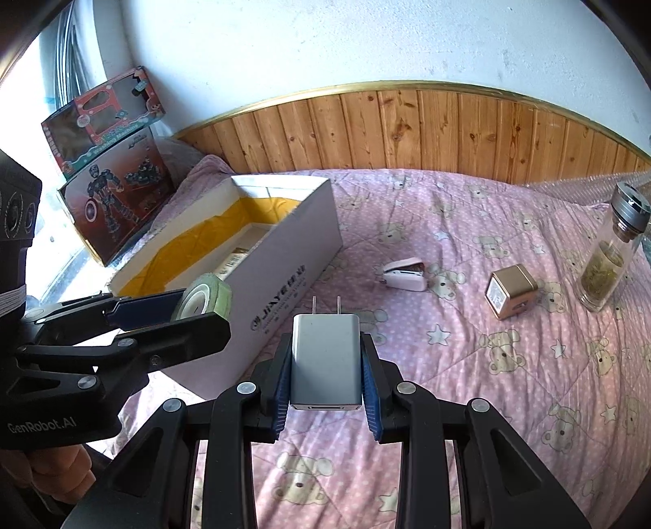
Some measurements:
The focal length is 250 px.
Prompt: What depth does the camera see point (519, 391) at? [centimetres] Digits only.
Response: 18.5

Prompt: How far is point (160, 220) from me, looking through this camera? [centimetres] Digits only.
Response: 66.3

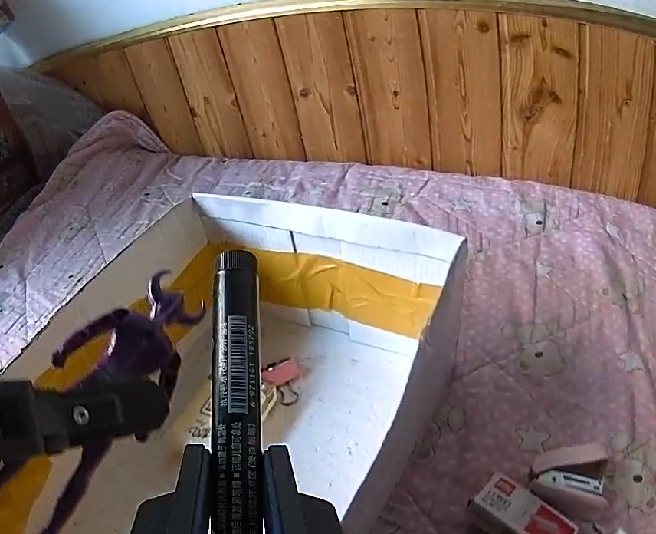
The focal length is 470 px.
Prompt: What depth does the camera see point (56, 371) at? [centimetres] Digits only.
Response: 27.2

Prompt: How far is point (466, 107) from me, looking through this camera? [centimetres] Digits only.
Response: 53.0

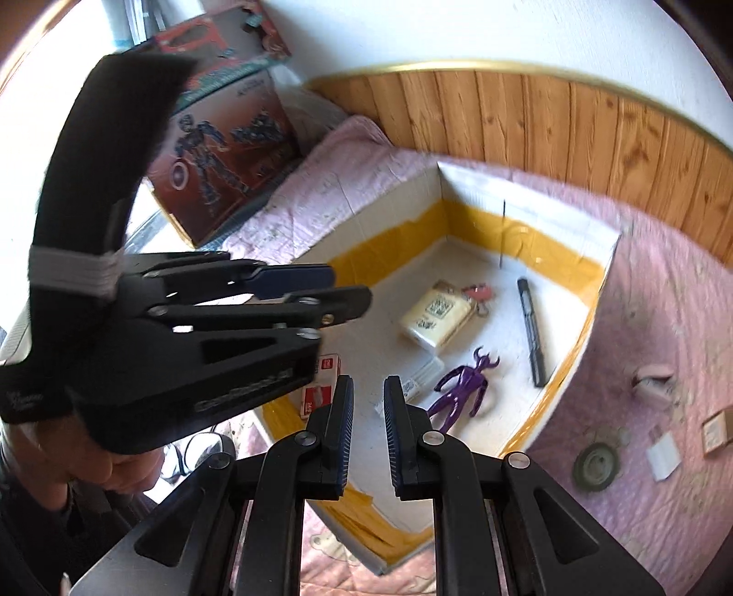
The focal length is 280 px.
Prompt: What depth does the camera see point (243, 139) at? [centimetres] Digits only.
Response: 60.3

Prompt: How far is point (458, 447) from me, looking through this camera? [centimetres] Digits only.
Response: 7.4

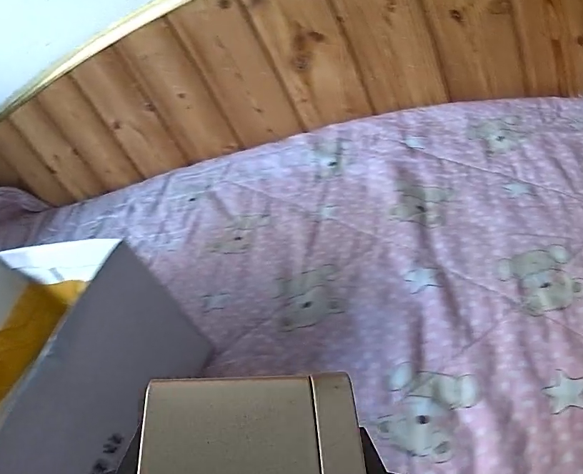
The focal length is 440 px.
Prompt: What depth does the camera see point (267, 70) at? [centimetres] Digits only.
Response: 49.5

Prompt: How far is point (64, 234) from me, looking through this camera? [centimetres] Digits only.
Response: 64.3

